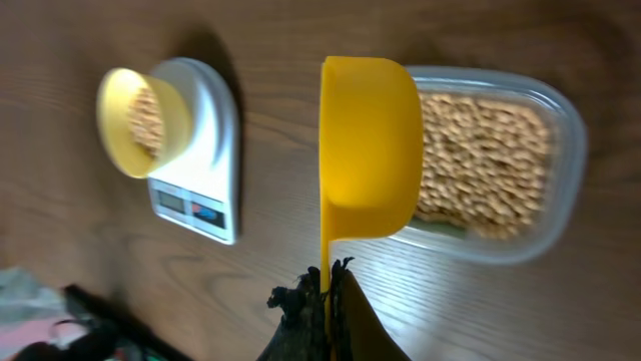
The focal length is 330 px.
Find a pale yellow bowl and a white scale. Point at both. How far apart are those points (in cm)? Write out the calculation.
Pale yellow bowl: at (123, 81), depth ≈ 36.4 cm
White scale: at (194, 184), depth ≈ 41.0 cm
Difference across the image ≈ 13.2 cm
Depth difference = 41.0 − 36.4 = 4.6 cm
Distance = √(difference across the image² + depth difference²) = √(13.2² + 4.6²) = 14.0 cm
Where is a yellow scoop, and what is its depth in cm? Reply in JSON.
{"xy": [371, 141], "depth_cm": 8.8}
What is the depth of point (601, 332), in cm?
24.6
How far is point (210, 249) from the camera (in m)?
0.455
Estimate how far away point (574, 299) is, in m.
0.251
